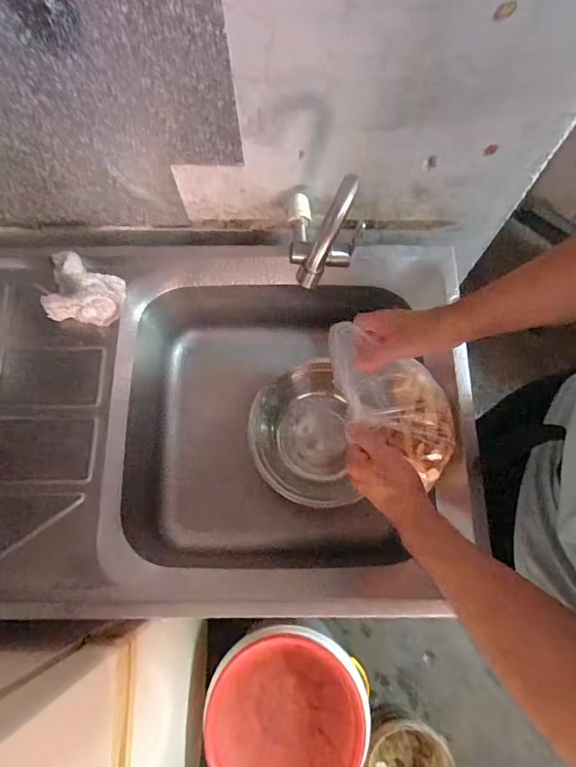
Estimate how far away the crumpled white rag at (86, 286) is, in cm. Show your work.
Edges: (40, 296), (126, 296)
Physical span ≈ 12.0 cm
Span in the image = 126 − 40 = 86 px
Focal length ≈ 440 px
Distance = focal length × physical span ÷ span in the image = 440 × 12.0 ÷ 86 = 61.4 cm
